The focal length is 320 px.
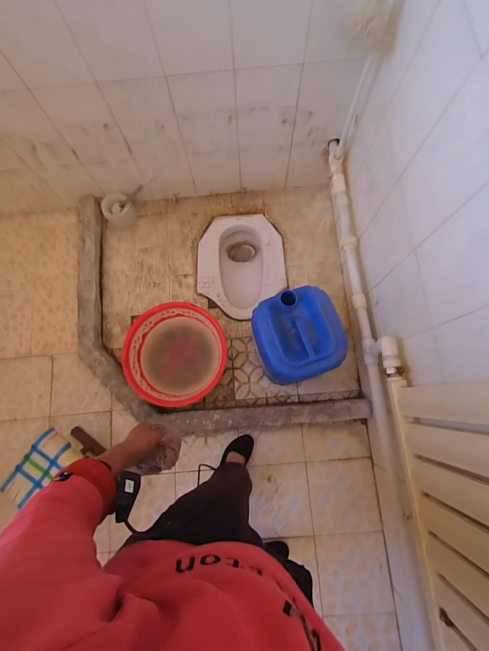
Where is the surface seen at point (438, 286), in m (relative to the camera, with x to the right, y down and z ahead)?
(0.420, -0.085, 0.685)

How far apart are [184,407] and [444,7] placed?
1.280 metres

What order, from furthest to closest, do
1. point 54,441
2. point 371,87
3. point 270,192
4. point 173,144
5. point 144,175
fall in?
point 270,192 → point 144,175 → point 173,144 → point 54,441 → point 371,87

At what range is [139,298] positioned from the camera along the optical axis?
4.373 feet

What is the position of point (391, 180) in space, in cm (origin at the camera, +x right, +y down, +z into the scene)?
(39.4, -39.0, 84.6)

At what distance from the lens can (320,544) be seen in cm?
110.9

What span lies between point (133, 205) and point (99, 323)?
528 mm

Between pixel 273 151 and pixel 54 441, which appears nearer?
pixel 54 441

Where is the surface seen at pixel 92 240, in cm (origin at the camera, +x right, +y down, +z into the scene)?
(-63.1, -35.3, 131.3)

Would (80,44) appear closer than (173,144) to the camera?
Yes

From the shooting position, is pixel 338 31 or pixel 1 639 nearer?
pixel 1 639

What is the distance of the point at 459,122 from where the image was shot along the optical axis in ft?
1.920

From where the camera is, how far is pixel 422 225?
0.727m

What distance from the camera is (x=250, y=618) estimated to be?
25.2 centimetres

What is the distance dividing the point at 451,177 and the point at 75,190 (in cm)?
132.1

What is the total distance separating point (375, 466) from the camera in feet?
3.775

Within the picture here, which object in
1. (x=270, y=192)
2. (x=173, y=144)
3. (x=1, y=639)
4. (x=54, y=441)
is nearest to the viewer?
(x=1, y=639)

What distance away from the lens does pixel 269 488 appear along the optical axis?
3.788 ft

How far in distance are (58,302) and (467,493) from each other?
4.875 ft

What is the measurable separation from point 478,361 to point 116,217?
1349mm

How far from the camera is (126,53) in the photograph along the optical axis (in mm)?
843

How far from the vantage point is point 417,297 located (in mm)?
767

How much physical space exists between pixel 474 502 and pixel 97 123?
146.0 cm
